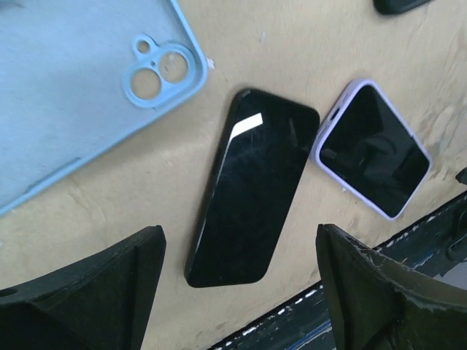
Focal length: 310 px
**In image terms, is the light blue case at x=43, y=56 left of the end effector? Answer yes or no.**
yes

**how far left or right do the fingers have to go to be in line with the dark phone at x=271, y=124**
For the dark phone at x=271, y=124: 0.017 m right.

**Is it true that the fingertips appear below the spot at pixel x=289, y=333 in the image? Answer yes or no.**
No.

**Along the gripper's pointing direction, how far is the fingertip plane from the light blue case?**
About 0.056 m, forward only.

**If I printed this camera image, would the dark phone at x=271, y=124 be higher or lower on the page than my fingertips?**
The dark phone at x=271, y=124 is higher in the camera image.

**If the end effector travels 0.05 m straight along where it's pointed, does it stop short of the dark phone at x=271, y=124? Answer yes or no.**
yes

